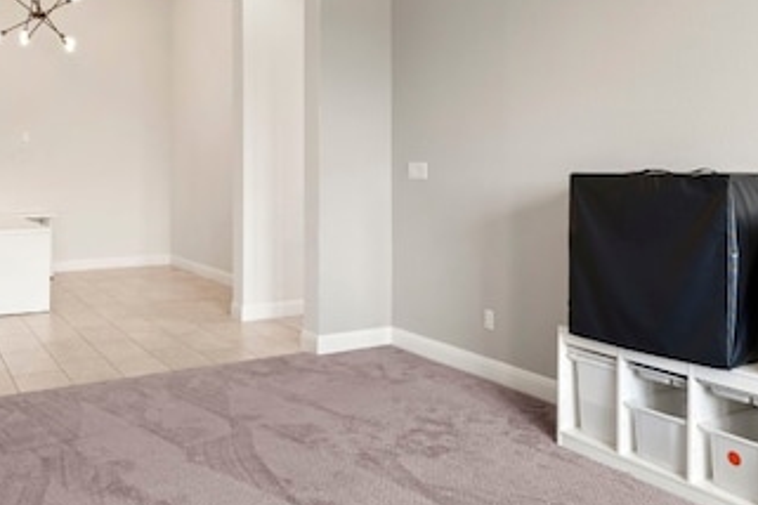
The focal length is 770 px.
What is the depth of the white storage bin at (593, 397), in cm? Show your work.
Edge pixels: (595, 353), (600, 443)
Real size ≈ 36.3 cm
Size in pixels = √((600 − 595)² + (443 − 353)²) = 90 px
Depth = focal length × real size ÷ size in pixels = 770 × 36.3 ÷ 90 = 310.6 cm
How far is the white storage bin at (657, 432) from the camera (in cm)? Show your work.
Edge pixels: (636, 398), (684, 475)
Real size ≈ 33.5 cm
Size in pixels = √((684 − 636)² + (475 − 398)²) = 91 px
Depth = focal length × real size ÷ size in pixels = 770 × 33.5 ÷ 91 = 283.5 cm
